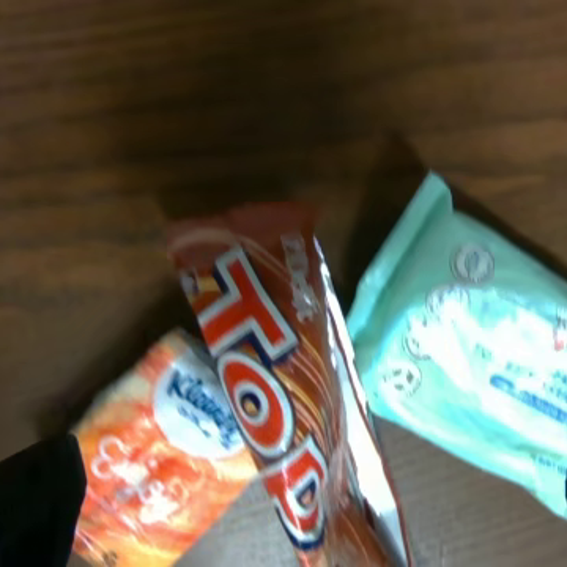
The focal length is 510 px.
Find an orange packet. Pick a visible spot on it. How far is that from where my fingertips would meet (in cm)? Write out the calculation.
Where the fingertips would meet: pixel (317, 465), depth ~ 9.5 cm
Orange packet: pixel (169, 466), depth ~ 15.6 cm
Ahead = object depth - fingertip depth = 15.6 - 9.5 = 6.1 cm
Right of the fingertips ~ -4.6 cm
Down from the fingertips ~ 2.2 cm
Distance = sqrt(ahead**2 + right**2 + down**2) = sqrt(6.1**2 + (-4.6)**2 + 2.2**2) = 8.0 cm
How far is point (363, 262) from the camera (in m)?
0.192
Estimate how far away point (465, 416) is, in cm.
17.6
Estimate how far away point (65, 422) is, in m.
0.181
